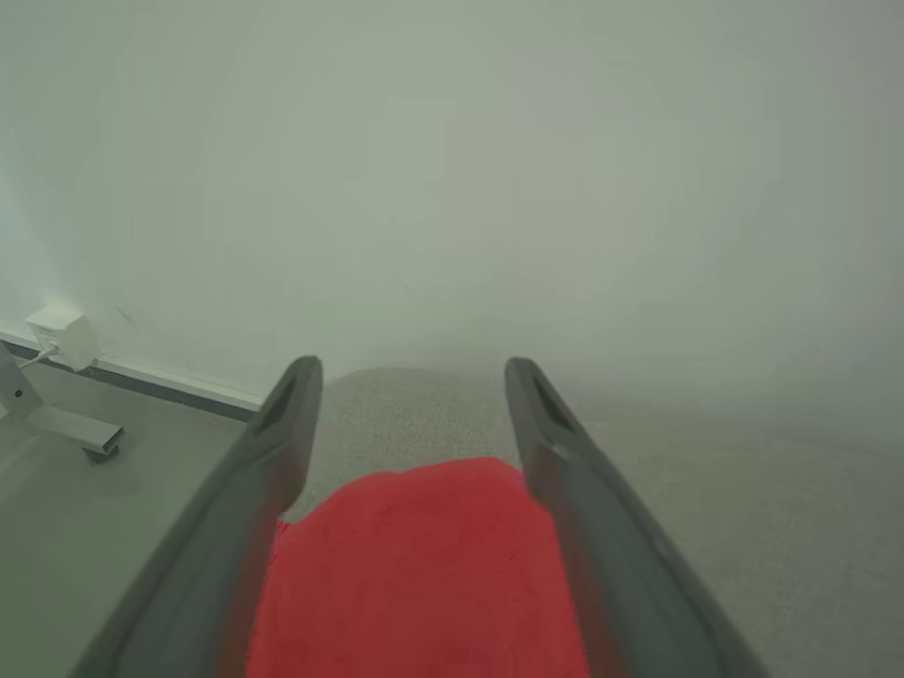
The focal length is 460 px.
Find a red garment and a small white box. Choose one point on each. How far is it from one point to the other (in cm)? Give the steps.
Red garment: pixel (416, 587), depth ≈ 19.9 cm
Small white box: pixel (60, 326), depth ≈ 70.8 cm
Gap in the image plane ≈ 56.3 cm
Depth gap = 70.8 − 19.9 = 50.9 cm
Distance = √(gap in the image plane² + depth gap²) = √(56.3² + 50.9²) = 75.9 cm
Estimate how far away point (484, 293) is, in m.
0.46
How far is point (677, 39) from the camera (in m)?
0.31
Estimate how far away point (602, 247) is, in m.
0.40
